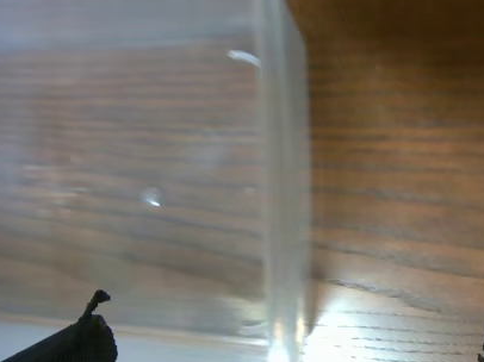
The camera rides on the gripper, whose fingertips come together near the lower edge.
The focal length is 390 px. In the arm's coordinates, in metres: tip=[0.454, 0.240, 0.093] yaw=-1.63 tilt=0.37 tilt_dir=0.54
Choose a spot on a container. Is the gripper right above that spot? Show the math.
Container: pixel (115, 170)
Going straight down, the gripper lands at: (340, 250)
Error right in the image ≈ -0.125 m
Error up in the image ≈ 0.038 m
Image right, in the arm's axes = (cos(yaw), sin(yaw)) = (cos(-1.63), sin(-1.63)) = (-0.059, -0.998)
Image up, in the arm's axes = (-sin(yaw), cos(yaw)) = (0.998, -0.059)
Move = error right × image right + error up × image up = -0.125 × (-0.059, -0.998) + 0.038 × (0.998, -0.059) = (0.045, 0.123) m
Target = tip + move = (0.454, 0.240) + (0.045, 0.123) = (0.499, 0.363) m
Length of the move = √(0.045² + 0.123²) = 0.131 m
Lined up (within 0.02 m)? 0.131 ≥ 0.02, so no
